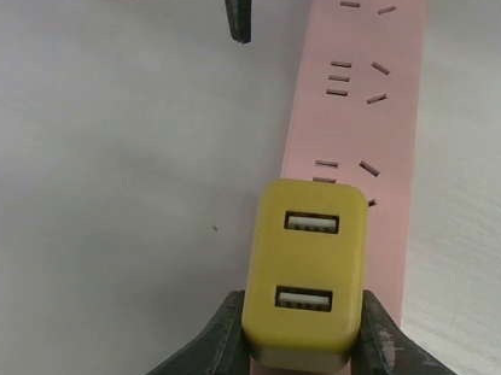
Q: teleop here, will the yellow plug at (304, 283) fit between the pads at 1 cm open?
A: No
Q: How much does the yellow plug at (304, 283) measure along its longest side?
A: ~4.3 cm
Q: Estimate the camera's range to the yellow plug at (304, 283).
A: ~11.3 cm
